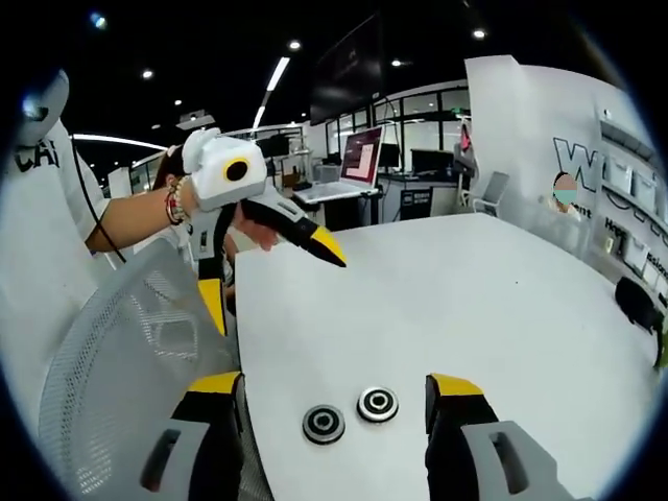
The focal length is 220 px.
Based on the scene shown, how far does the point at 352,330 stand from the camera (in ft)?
1.066

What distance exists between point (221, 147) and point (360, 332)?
0.981 feet

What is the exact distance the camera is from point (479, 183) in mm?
1821

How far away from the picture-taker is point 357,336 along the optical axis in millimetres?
314

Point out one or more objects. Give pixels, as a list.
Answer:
- wall sign (585, 157)

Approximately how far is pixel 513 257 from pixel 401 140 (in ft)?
11.932

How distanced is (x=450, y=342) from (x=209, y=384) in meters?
0.313

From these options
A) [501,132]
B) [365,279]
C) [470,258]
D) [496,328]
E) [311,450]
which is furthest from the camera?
[501,132]

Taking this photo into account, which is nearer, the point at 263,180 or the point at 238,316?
the point at 263,180

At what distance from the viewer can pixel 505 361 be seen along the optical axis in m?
0.232

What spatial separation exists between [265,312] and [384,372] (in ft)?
0.731

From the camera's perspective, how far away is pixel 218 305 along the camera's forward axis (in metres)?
0.175

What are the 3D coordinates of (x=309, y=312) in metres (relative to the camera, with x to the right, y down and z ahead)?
(-0.044, 0.076, 0.365)

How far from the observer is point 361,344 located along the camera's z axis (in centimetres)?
29.9

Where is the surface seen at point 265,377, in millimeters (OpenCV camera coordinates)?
(-91, 143, 251)

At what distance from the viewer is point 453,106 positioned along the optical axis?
7.341 ft

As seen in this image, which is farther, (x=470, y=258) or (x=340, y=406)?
(x=470, y=258)

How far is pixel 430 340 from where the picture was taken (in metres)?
0.294
